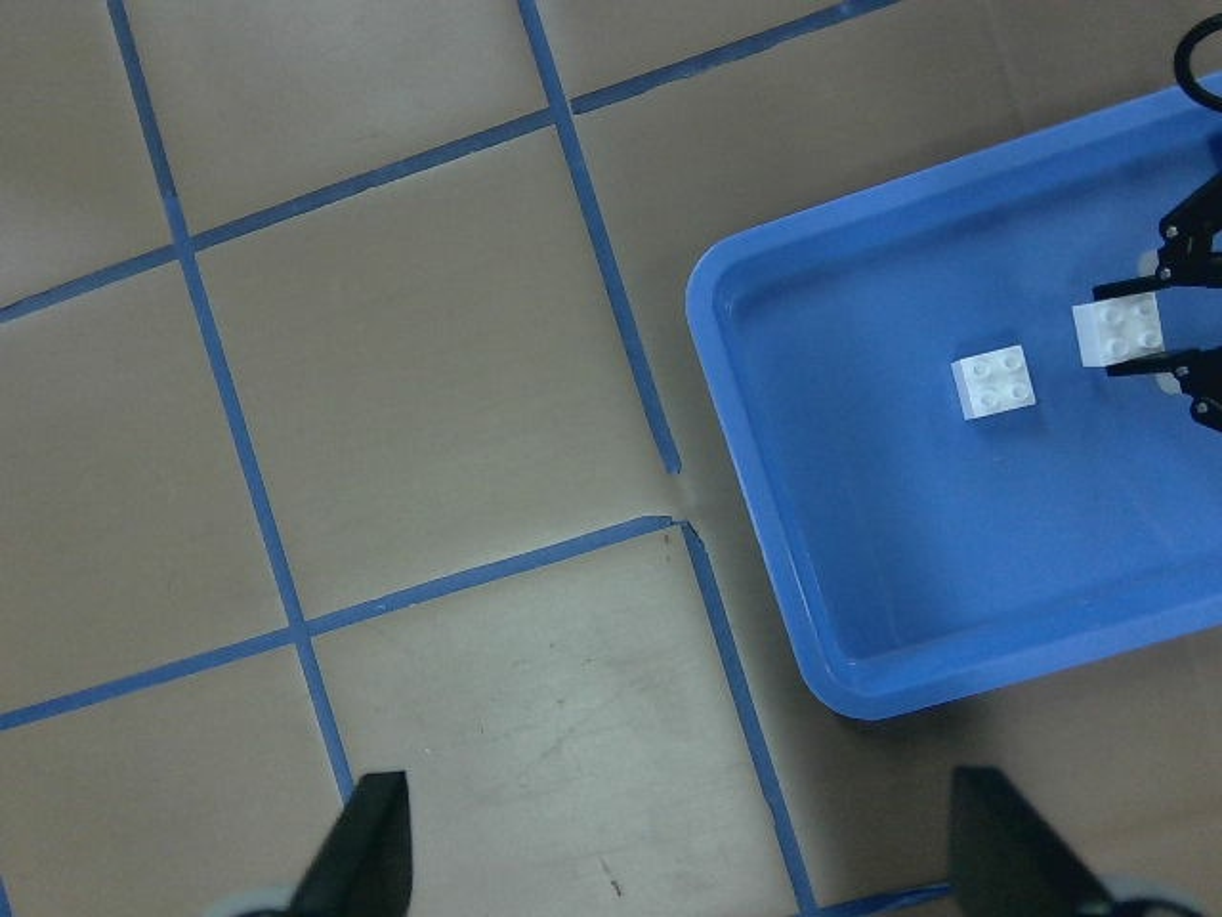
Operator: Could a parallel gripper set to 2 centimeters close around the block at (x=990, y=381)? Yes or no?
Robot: No.
